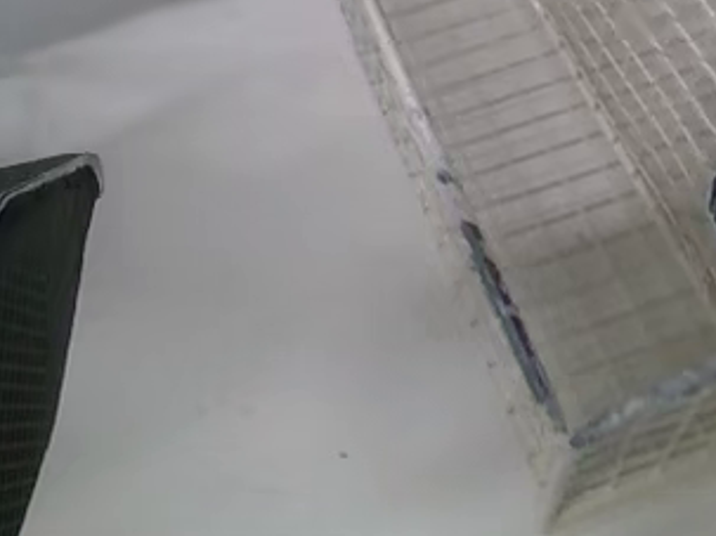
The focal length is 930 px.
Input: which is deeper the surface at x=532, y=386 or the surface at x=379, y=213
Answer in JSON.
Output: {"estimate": "surface at x=379, y=213"}
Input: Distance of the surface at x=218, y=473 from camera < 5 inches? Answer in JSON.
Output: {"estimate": false}
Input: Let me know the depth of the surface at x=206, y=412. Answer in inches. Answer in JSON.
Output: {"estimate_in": 11.0}
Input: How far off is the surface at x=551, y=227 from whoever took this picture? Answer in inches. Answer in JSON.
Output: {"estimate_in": 11.2}
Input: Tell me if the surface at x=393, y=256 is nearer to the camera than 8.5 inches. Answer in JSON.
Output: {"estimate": false}
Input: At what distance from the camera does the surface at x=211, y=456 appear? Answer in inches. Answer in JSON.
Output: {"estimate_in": 10.8}
